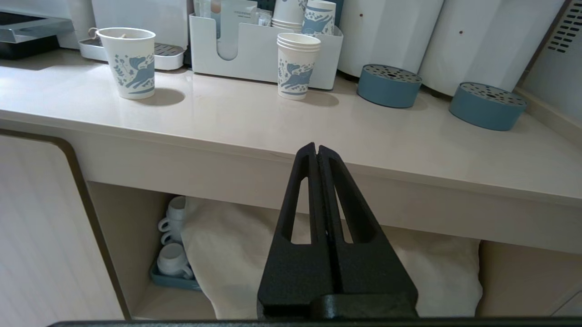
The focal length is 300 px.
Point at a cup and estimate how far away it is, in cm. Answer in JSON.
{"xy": [128, 42], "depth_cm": 39.7}
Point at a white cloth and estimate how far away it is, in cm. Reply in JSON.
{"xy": [227, 232], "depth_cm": 67.3}
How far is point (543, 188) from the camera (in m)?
0.388
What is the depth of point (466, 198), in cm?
39.9
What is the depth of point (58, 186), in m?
0.434
